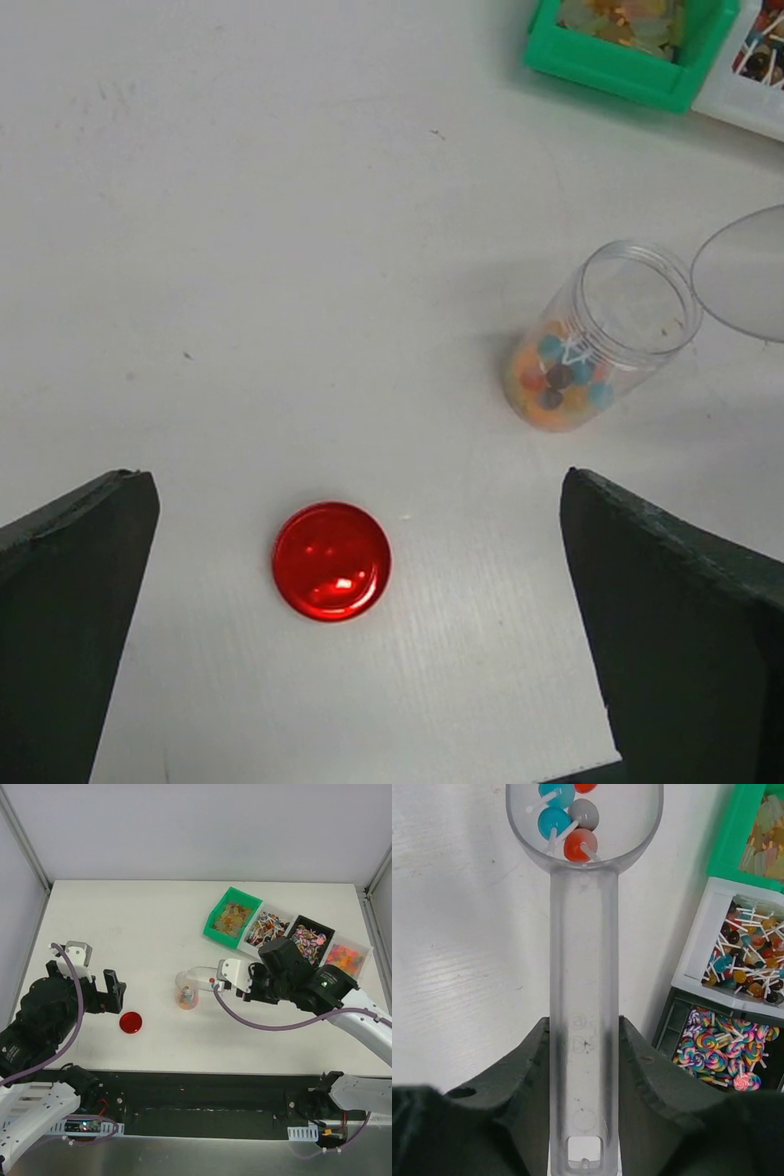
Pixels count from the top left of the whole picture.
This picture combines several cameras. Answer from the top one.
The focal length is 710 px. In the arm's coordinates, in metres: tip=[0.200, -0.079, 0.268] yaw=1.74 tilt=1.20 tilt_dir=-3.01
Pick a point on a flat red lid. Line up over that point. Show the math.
Flat red lid: pixel (331, 560)
Going straight down, the gripper lands at: (306, 577)
Gap right in the image ≈ 0.013 m
Gap up in the image ≈ 0.010 m
Image right, in the arm's axes = (cos(yaw), sin(yaw)) = (cos(1.74), sin(1.74)) = (-0.168, 0.986)
Image up, in the arm's axes = (-sin(yaw), cos(yaw)) = (-0.986, -0.168)
Move = gap right × image right + gap up × image up = 0.013 × (-0.168, 0.986) + 0.010 × (-0.986, -0.168) = (-0.012, 0.011) m
New position = tip + move = (0.200, -0.079) + (-0.012, 0.011) = (0.188, -0.068) m
Length of the move = √((-0.012)² + 0.011²) = 0.016 m
Already lined up (within 0.02 m)? 0.016 < 0.02, so yes
